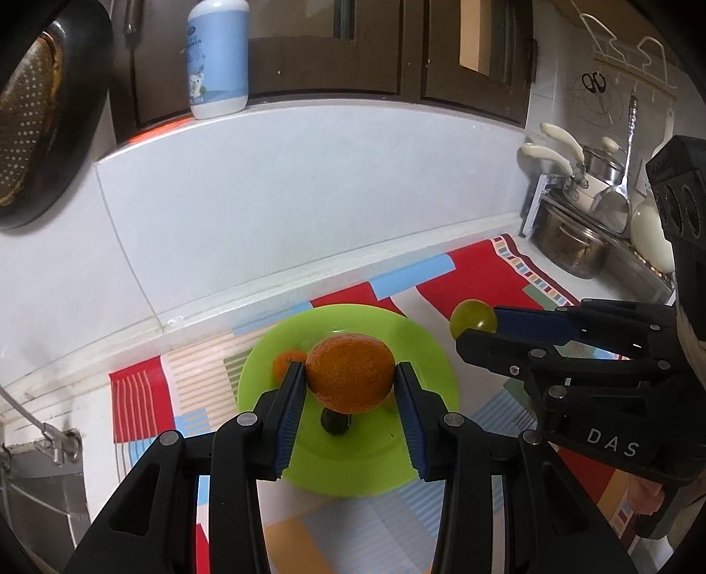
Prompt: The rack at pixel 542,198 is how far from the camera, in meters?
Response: 0.451

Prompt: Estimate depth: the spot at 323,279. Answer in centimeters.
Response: 33.7

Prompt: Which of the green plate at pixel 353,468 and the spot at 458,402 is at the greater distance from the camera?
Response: spot at 458,402

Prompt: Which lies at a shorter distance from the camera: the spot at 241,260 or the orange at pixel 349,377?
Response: orange at pixel 349,377

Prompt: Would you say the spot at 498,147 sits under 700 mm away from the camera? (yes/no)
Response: yes

